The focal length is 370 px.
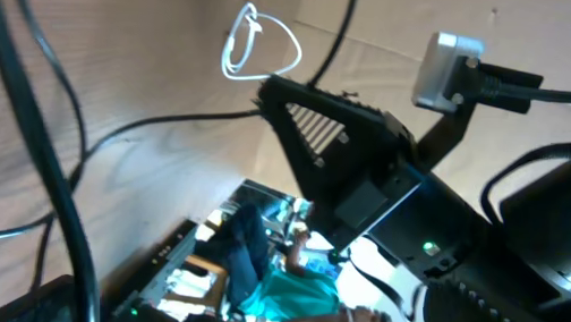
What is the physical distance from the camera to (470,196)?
32.77 inches

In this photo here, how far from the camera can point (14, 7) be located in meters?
0.196

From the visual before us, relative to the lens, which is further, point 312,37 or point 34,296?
point 312,37

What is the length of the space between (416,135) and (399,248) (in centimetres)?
64.5

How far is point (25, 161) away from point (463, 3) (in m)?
0.757

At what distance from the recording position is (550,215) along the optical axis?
0.188 metres

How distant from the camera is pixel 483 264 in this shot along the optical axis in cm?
21.6

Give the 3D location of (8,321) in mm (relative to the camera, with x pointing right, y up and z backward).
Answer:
(-52, -30, -65)

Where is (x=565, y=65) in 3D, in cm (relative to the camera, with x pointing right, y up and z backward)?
(51.2, 17.5, -70.3)

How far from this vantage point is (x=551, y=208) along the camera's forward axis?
0.188m

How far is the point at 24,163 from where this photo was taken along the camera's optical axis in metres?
0.240

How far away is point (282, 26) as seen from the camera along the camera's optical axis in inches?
28.56

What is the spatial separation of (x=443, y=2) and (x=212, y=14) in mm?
501

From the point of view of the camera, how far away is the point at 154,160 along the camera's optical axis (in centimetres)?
42.3

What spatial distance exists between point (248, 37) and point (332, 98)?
0.391 m

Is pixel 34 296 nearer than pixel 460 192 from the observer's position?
Yes

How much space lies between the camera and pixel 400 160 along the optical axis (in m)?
0.205

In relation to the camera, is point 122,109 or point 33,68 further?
point 122,109

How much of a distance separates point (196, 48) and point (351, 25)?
18.04 inches

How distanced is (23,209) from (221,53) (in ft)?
1.052

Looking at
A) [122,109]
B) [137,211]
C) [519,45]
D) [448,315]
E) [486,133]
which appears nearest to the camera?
[448,315]

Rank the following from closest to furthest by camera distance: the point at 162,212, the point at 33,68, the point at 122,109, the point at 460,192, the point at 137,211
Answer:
the point at 33,68, the point at 122,109, the point at 137,211, the point at 162,212, the point at 460,192

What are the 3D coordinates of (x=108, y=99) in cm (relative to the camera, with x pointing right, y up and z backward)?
(-15.0, 5.2, -30.3)
